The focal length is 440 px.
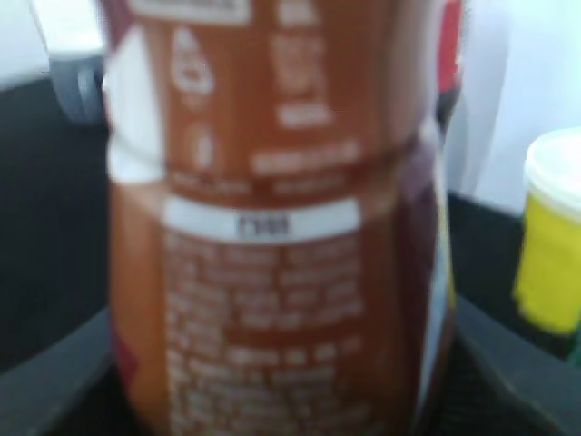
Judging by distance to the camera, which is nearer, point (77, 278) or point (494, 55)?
point (77, 278)

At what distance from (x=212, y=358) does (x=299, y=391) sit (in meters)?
0.013

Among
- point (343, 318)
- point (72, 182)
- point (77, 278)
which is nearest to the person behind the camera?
point (343, 318)

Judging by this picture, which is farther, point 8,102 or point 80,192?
point 8,102

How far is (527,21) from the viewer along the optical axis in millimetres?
366

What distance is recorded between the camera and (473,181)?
0.349m

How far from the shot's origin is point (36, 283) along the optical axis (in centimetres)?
28.7

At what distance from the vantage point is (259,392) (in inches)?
2.41

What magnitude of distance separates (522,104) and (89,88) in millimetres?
406

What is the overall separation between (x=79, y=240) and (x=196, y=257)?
0.976 ft

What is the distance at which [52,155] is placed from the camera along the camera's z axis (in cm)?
42.2

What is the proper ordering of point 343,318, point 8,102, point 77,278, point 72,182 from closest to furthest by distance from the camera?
point 343,318
point 77,278
point 72,182
point 8,102

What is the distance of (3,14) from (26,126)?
244mm

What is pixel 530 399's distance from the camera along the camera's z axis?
6.3cm

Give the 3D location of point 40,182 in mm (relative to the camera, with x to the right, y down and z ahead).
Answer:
(-217, -17, 386)

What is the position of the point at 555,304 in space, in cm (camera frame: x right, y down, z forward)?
(13.6, 5.4, 23.3)

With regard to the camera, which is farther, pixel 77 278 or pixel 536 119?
pixel 536 119

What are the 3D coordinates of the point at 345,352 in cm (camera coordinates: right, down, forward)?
(0.7, 2.1, 6.2)

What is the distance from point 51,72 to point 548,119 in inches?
18.95

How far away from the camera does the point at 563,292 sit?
0.229 meters

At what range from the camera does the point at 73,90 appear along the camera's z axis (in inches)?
17.96

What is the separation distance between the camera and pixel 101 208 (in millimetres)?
350

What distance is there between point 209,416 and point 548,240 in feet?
0.701
